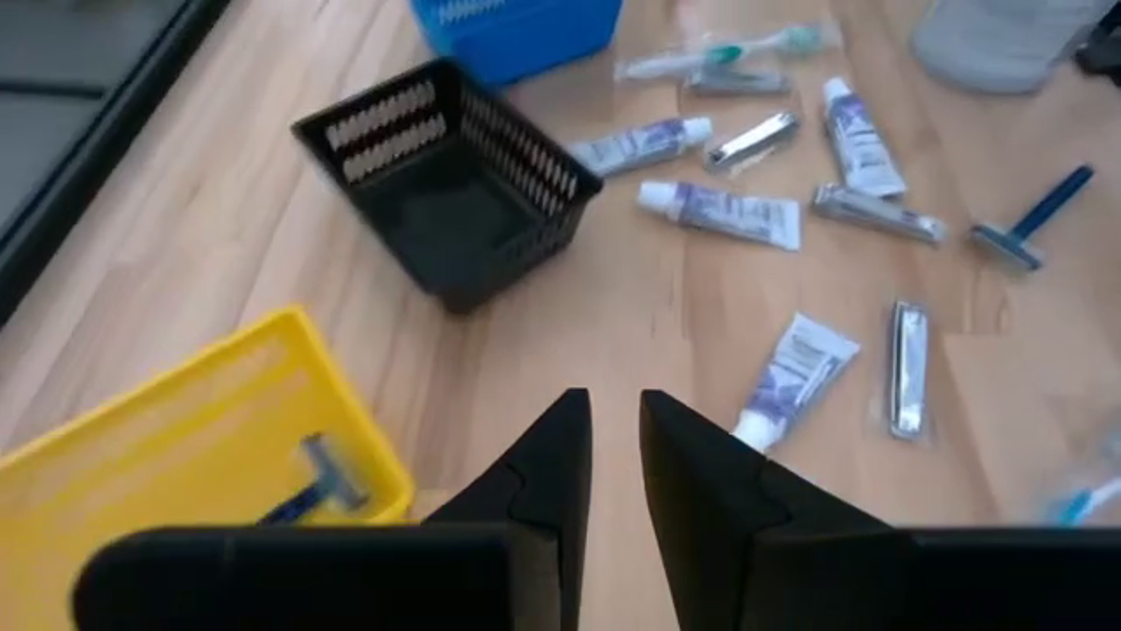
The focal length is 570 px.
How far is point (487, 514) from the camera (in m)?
0.062
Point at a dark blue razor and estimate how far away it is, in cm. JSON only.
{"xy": [1002, 242], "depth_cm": 33.0}
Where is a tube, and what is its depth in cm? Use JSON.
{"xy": [815, 351], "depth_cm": 30.1}
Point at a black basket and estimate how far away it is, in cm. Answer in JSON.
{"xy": [468, 191], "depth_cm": 36.8}
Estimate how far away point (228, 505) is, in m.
0.260
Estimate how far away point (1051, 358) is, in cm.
30.4
